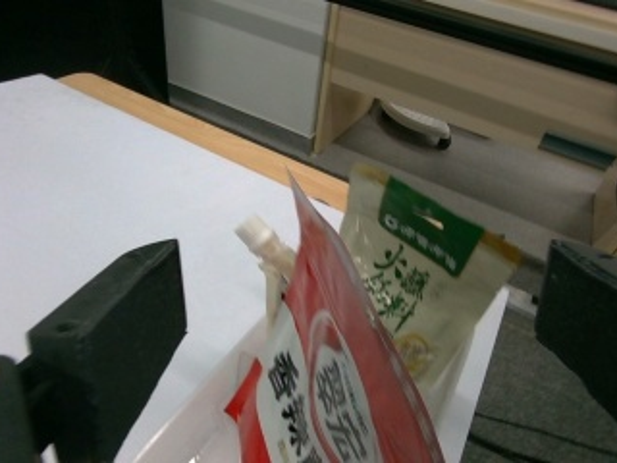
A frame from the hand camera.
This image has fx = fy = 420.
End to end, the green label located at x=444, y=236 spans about 7 cm.
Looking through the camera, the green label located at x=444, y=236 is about 28 cm away.
